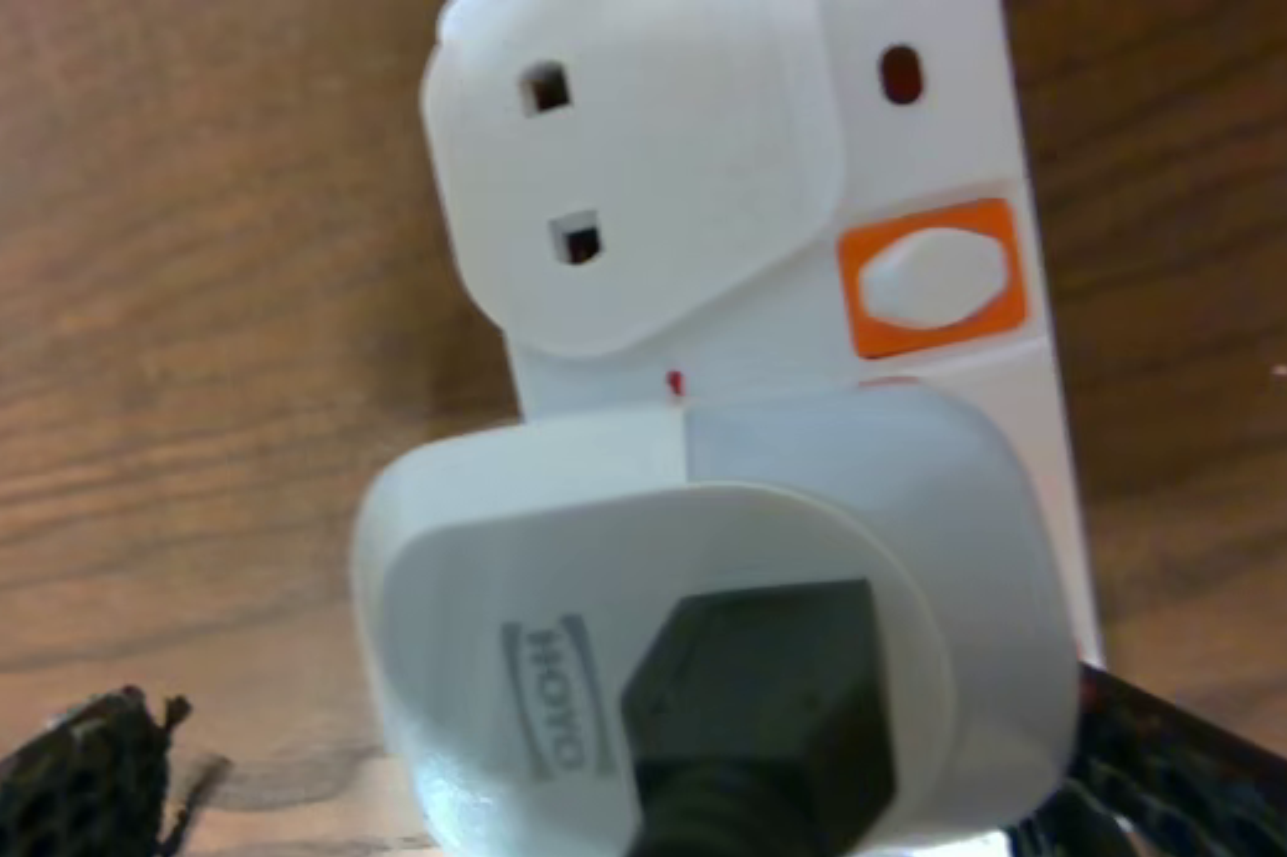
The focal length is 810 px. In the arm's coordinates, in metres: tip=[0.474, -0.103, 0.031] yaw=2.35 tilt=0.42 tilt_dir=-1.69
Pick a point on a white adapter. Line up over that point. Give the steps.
White adapter: at (731, 169)
Going straight down, the gripper lands at: (532, 737)
Offset right in the picture ≈ 0.020 m
Offset up in the picture ≈ 0.066 m
Picture right, in the arm's axes = (cos(yaw), sin(yaw)) = (cos(2.35), sin(2.35)) = (-0.703, 0.711)
Picture up, in the arm's axes = (-sin(yaw), cos(yaw)) = (-0.711, -0.703)
Move = offset right · picture right + offset up · picture up = 0.020 · (-0.703, 0.711) + 0.066 · (-0.711, -0.703) = (-0.061, -0.032) m
Goal = tip + move = (0.474, -0.103) + (-0.061, -0.032) = (0.413, -0.135) m
Distance to move = √((-0.061)² + (-0.032)²) = 0.069 m
Lined up before moving (within 0.02 m)? 0.069 ≥ 0.02, so no
